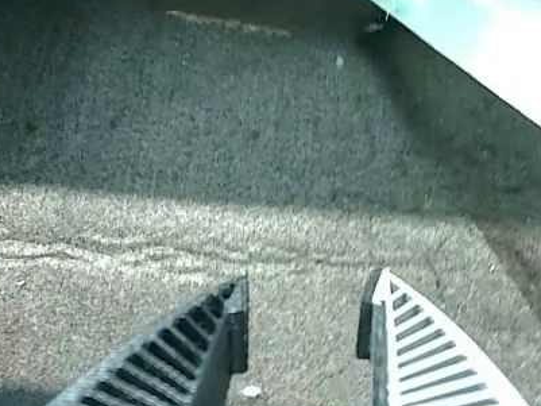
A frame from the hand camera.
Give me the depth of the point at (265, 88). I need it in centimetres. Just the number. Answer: 27.1
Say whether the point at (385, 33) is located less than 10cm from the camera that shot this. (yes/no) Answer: no
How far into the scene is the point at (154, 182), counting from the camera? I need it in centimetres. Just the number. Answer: 25.7
